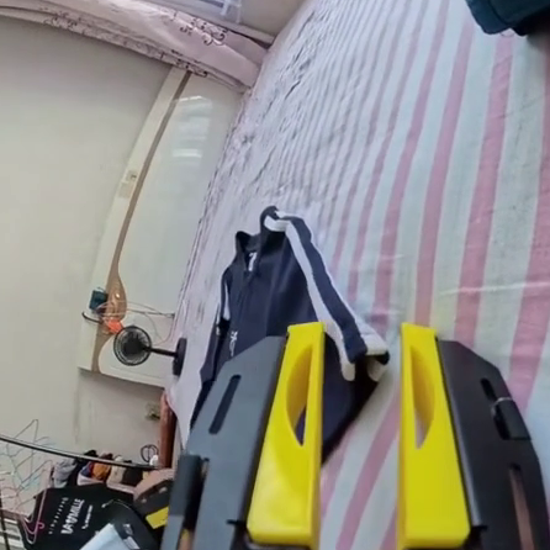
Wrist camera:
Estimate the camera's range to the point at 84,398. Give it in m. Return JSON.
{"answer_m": 2.63}

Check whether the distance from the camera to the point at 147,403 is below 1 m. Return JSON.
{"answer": false}

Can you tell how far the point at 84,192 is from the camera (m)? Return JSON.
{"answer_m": 2.66}

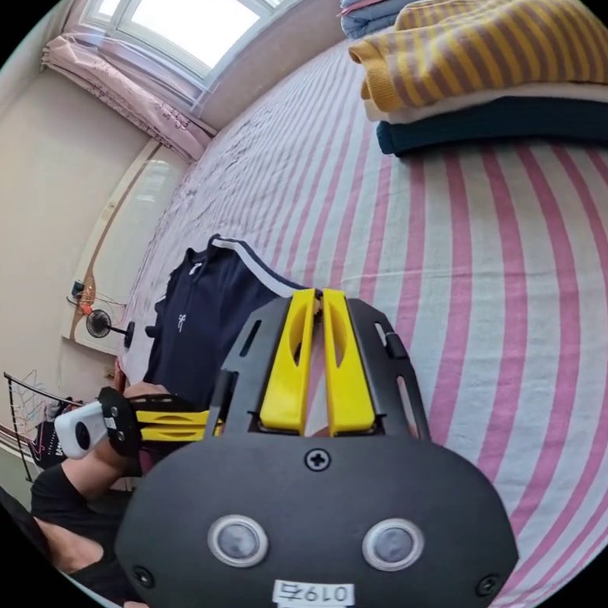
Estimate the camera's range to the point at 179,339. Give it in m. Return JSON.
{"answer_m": 0.56}

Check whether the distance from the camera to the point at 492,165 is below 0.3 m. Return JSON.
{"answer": true}

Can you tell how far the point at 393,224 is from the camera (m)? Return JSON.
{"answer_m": 0.22}

